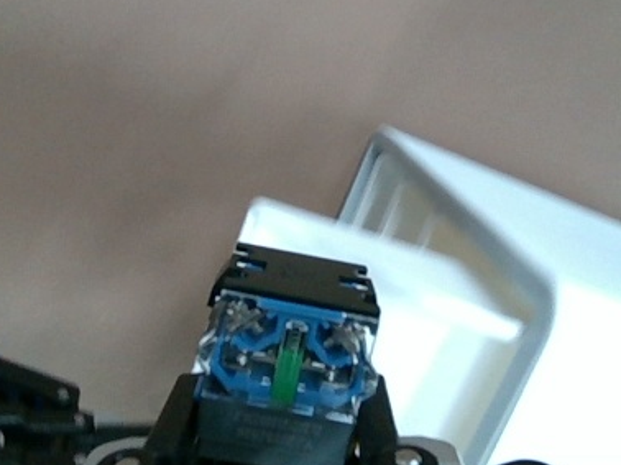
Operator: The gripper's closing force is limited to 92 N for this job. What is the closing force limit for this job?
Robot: 92 N
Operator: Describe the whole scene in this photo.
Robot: Black gripper parts at the bottom edge hold a small black and blue device with a clear section and a green piece in the middle. Behind it is a white container with a grey rim and a white panel or flap, brightly lit on the right. The rest of the view is a blurry brownish-beige surface.
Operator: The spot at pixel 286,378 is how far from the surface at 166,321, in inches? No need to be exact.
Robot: Looks like 14 in.
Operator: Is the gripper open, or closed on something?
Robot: Closed on an object
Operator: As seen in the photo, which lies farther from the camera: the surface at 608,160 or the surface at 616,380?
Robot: The surface at 608,160 is farther.
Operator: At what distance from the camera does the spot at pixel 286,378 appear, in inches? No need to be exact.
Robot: Roughly 5 in from the viewpoint.
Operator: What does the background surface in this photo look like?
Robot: It is a plain, blurry brownish-beige surface.
